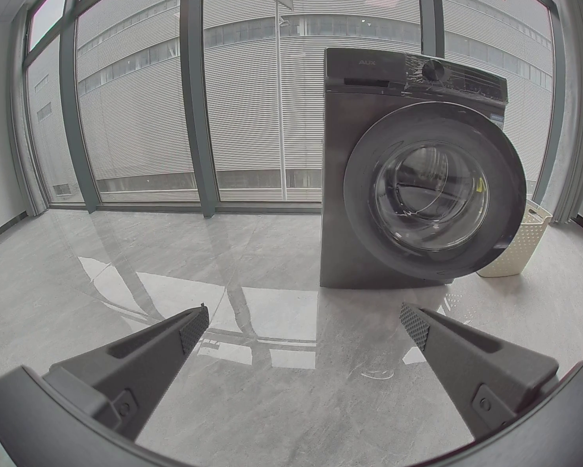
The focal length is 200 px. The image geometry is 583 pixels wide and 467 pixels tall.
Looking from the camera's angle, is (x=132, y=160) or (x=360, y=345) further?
(x=132, y=160)

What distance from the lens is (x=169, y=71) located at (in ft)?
3.297

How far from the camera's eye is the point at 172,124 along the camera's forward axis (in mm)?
1217

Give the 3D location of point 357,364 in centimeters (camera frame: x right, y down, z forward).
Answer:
(19.7, 41.0, 56.5)

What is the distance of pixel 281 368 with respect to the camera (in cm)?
57.7

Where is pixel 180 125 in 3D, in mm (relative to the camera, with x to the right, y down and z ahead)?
(-801, -742, 1217)

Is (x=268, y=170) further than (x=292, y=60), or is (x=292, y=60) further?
(x=268, y=170)

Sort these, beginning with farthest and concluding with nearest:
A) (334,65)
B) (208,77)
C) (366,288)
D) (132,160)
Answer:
(132,160)
(208,77)
(366,288)
(334,65)

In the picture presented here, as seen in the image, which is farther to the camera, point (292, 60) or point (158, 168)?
point (158, 168)

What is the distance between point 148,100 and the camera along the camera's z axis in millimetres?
1126

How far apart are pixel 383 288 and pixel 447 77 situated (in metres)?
0.777

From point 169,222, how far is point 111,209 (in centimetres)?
87.2

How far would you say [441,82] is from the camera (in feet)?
1.201

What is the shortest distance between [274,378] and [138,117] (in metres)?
1.845

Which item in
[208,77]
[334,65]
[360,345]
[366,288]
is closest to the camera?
[334,65]

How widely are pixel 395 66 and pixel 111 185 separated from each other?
232.7 centimetres

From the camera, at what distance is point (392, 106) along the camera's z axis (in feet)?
1.433

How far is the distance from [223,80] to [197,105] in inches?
9.26

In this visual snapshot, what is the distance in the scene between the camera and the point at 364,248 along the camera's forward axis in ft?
2.285

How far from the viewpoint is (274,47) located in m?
0.913

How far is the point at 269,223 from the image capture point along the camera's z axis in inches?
52.09

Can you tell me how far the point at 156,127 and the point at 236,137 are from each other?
26.26 inches

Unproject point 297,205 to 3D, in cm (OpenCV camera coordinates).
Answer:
(3.9, -20.0, 143.7)
